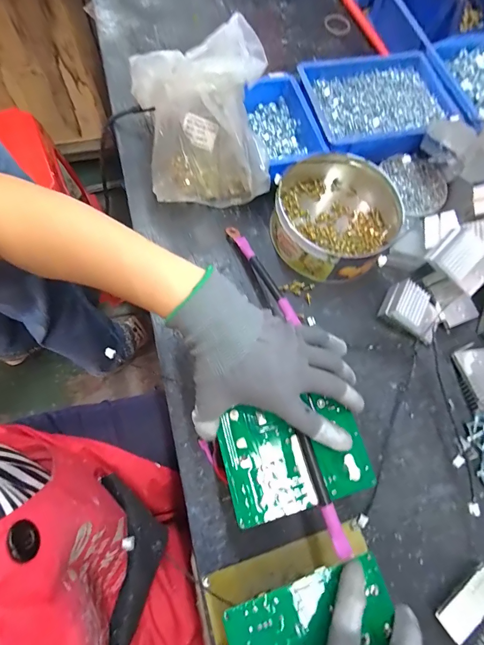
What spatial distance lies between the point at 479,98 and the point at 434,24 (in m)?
0.161

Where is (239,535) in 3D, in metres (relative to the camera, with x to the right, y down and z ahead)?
(-0.003, 0.205, 0.334)

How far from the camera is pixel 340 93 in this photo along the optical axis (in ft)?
1.648

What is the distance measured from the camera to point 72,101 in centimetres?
113.9

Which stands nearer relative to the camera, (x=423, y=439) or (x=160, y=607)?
(x=423, y=439)

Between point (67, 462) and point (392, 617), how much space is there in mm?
323

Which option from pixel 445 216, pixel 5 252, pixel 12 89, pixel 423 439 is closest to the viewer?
pixel 5 252

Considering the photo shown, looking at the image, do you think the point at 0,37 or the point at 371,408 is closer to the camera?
the point at 371,408

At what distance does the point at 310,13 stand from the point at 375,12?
111 millimetres

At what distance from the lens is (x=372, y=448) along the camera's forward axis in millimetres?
370

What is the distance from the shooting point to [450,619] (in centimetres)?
30.8

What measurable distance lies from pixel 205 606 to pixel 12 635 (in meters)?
0.174

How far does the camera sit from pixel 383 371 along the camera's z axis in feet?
1.326

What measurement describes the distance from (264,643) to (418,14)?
2.647ft

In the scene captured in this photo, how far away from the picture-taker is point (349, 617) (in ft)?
0.776

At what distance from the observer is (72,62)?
1.047 m

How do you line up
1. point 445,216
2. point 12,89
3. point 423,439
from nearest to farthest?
point 423,439 → point 445,216 → point 12,89

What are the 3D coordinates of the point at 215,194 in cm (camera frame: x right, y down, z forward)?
(-3.5, -16.7, 45.6)

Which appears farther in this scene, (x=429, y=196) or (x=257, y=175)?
(x=429, y=196)

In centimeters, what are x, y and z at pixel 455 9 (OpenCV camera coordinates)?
(30.4, -44.6, 49.6)

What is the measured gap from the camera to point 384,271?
445mm

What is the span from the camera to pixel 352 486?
29.3 centimetres

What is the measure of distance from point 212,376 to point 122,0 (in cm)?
69.5
